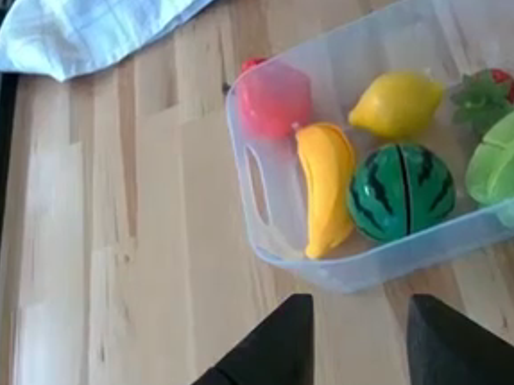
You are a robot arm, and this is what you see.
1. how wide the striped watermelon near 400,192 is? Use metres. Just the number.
0.059
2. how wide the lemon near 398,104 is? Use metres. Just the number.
0.045
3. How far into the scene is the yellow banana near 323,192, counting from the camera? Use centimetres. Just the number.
35.2
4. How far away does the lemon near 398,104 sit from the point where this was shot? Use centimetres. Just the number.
35.8
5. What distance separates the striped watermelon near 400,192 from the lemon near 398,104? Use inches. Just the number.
2.5
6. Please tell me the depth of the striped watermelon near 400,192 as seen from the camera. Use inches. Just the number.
12.9
